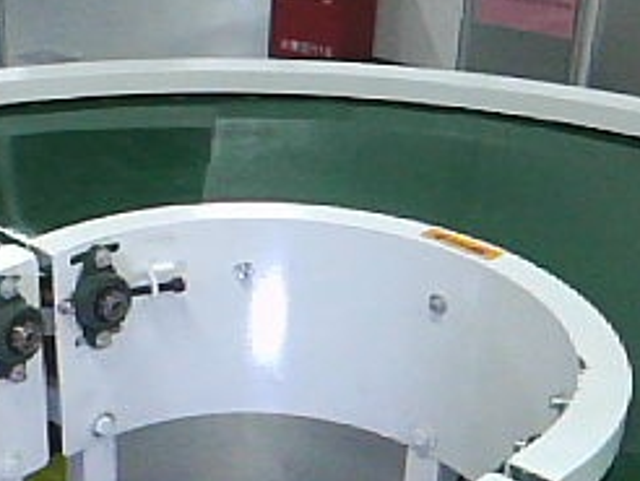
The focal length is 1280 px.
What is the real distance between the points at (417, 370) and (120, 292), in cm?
30.6
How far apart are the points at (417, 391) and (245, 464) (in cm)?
114.2
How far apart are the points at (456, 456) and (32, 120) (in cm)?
78.8
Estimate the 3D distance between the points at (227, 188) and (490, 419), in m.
0.43
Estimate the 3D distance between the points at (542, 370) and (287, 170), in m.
0.50
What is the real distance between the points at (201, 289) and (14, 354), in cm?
22.5
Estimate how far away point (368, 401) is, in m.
1.33
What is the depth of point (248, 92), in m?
1.75
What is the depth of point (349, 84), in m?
1.74
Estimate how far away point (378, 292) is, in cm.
127.1
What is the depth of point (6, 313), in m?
1.16
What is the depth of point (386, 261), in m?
1.25
